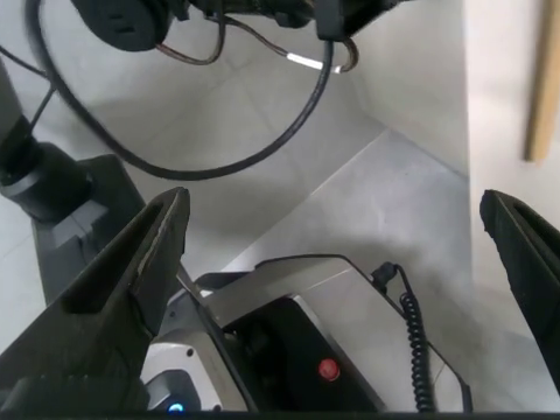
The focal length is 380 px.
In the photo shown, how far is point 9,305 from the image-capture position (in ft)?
2.381

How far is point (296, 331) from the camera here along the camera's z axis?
1.879 feet

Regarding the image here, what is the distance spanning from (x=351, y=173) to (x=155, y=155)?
0.484m

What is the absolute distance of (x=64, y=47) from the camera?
59.7cm

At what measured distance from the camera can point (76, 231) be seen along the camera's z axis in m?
0.499

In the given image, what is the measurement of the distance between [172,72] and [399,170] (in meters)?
0.558

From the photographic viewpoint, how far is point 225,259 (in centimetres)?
101.2

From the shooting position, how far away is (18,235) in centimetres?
66.4

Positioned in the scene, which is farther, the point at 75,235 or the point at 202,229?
the point at 202,229

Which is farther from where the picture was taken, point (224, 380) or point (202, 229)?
point (202, 229)

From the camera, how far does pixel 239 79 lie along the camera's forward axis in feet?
2.416

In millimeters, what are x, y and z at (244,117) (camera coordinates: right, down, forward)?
(-72, -190, 788)

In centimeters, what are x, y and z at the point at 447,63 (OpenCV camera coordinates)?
(26.2, -23.0, 57.7)

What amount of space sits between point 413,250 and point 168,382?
591mm

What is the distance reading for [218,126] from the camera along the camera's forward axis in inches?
30.60

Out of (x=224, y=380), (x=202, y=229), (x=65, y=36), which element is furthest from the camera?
(x=202, y=229)

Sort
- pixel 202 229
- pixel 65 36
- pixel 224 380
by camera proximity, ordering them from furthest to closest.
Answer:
pixel 202 229 → pixel 65 36 → pixel 224 380

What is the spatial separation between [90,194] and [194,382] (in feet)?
0.970

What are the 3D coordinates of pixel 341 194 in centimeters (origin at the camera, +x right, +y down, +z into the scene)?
(15.7, -4.1, 97.0)

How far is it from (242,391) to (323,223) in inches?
24.68

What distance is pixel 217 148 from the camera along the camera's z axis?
80.5cm

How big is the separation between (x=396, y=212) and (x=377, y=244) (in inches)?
3.47

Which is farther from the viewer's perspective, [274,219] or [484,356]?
[274,219]
